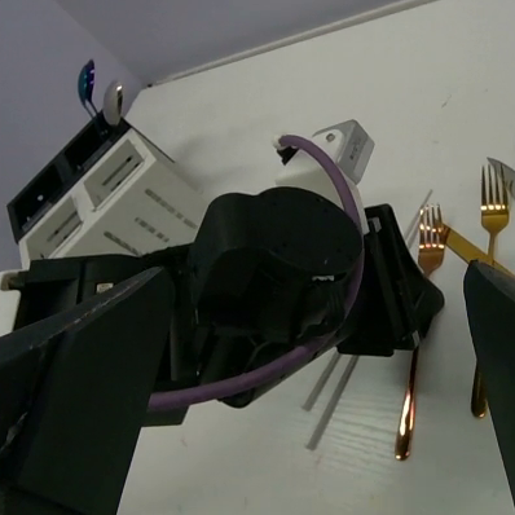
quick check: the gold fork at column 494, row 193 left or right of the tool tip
right
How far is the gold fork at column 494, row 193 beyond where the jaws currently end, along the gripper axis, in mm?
220
